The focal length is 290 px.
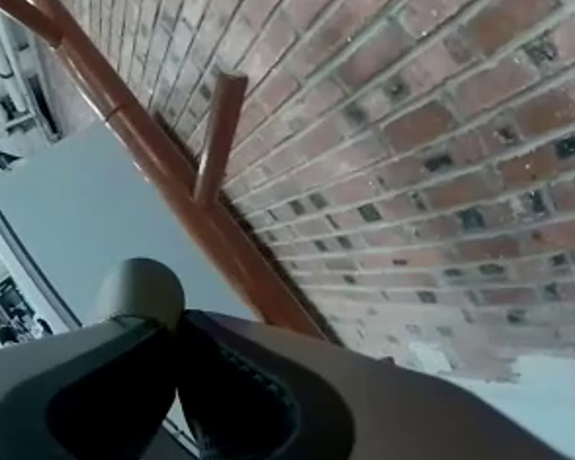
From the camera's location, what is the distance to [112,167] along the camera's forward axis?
0.65m

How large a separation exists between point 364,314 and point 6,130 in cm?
274.3

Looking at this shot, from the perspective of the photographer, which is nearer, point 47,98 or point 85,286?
point 85,286

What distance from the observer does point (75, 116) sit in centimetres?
145.6

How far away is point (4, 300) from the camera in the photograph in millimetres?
3366

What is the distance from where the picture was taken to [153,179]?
0.584 ft

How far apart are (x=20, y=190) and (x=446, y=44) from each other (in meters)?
0.86

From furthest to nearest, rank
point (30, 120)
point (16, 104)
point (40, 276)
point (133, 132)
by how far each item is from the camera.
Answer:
point (30, 120) > point (16, 104) > point (40, 276) > point (133, 132)

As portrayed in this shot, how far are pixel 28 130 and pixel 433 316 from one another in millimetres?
2955

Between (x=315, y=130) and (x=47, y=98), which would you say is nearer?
(x=315, y=130)

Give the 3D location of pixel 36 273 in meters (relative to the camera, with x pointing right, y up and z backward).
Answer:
(-0.565, -0.129, -0.523)

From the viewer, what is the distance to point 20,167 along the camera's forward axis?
1.669 feet

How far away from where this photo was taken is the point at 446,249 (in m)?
0.53

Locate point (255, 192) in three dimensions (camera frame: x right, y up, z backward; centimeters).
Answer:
(-8.3, 9.8, -78.2)

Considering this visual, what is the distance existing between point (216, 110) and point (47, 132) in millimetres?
3054

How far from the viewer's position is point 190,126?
0.74 metres

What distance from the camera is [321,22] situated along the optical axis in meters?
0.36

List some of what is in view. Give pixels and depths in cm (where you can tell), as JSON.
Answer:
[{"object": "rack pole", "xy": [128, 143], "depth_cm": 16.9}, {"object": "strap", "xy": [143, 298]}]
